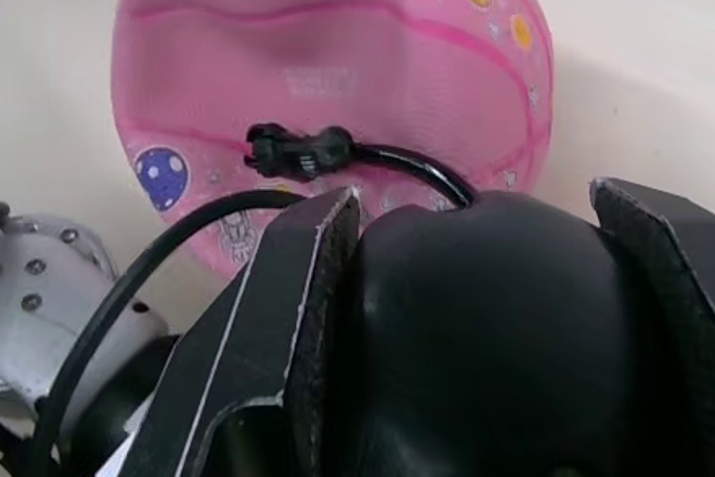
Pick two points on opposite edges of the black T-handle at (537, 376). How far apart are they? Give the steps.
Real size ≈ 3.6 cm
Opposite edges: (331, 376), (675, 376)
Size in the image = 675 − 331 = 344 px
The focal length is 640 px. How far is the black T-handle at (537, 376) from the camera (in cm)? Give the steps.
Depth = focal length × real size ÷ size in the image = 640 × 3.6 ÷ 344 = 6.7 cm
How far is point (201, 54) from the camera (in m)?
0.222
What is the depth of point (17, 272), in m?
0.209
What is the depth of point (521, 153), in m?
0.220
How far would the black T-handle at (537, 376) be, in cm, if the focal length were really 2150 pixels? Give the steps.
Depth = focal length × real size ÷ size in the image = 2150 × 3.6 ÷ 344 = 22.5 cm
